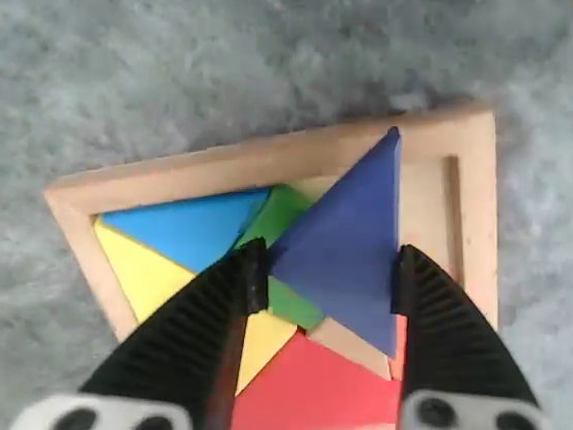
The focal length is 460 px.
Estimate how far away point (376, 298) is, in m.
0.124
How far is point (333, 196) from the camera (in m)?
0.114
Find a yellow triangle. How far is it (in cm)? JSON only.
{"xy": [152, 278], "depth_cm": 15.3}
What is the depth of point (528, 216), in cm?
15.4
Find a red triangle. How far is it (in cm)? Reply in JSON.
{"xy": [311, 388], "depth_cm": 17.8}
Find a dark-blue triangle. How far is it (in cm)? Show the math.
Location: (336, 255)
Opposite edges: (278, 239), (397, 242)
Size in the image = sqrt((397 - 278)^2 + (242 - 239)^2) = 119 px
True size: about 3.1 cm
Depth = focal length * true size / size in the image = 460 * 3.1 / 119 = 12.0 cm
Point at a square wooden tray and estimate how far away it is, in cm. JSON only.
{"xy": [447, 201], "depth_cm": 14.2}
